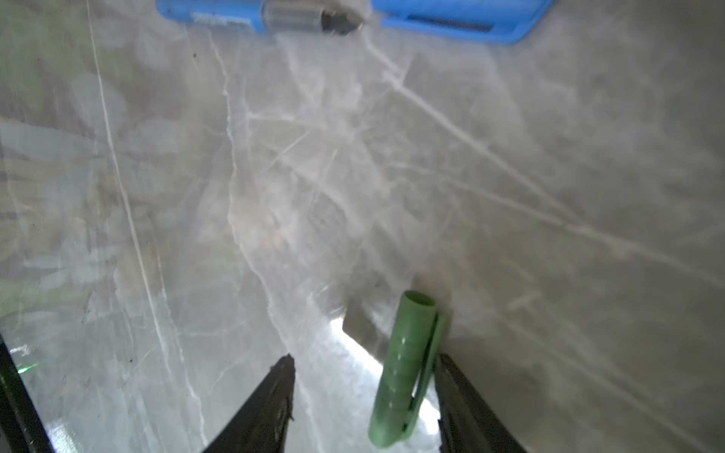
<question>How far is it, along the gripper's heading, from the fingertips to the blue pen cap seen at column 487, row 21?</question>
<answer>3.6 centimeters.</answer>
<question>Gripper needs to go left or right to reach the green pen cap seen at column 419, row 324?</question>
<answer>Right.</answer>
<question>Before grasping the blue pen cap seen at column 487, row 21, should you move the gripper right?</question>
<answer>Yes.</answer>
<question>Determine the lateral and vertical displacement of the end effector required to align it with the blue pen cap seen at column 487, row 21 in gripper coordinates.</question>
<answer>Right 3.9 centimeters; up 10.6 centimeters.</answer>
